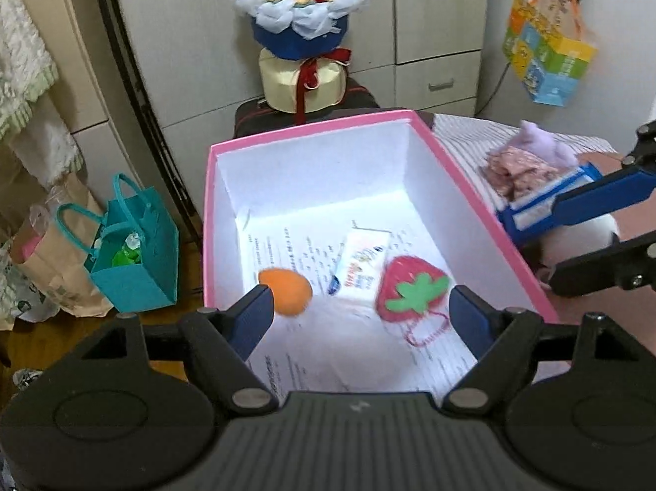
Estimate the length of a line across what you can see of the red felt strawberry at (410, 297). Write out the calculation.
Actual size ≈ 5.6 cm
Endpoints: (404, 321), (422, 259)
Size in pixels = √((422 − 404)² + (321 − 259)²) = 65 px
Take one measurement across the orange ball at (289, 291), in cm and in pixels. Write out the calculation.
Actual size ≈ 4.4 cm
Endpoints: (276, 268), (301, 312)
Size in pixels = √((301 − 276)² + (312 − 268)²) = 51 px
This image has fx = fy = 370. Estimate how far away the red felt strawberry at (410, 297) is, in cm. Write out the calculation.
Depth = focal length × actual size ÷ size in pixels = 370 × 5.6 ÷ 65 = 31.9 cm
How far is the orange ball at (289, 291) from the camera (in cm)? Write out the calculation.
Depth = focal length × actual size ÷ size in pixels = 370 × 4.4 ÷ 51 = 31.9 cm
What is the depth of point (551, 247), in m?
0.323
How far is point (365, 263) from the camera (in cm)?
33.4
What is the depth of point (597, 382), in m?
0.056
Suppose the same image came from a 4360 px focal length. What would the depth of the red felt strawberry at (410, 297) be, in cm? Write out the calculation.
Depth = focal length × actual size ÷ size in pixels = 4360 × 5.6 ÷ 65 = 375.6 cm
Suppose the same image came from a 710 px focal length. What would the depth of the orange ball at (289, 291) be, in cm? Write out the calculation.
Depth = focal length × actual size ÷ size in pixels = 710 × 4.4 ÷ 51 = 61.3 cm
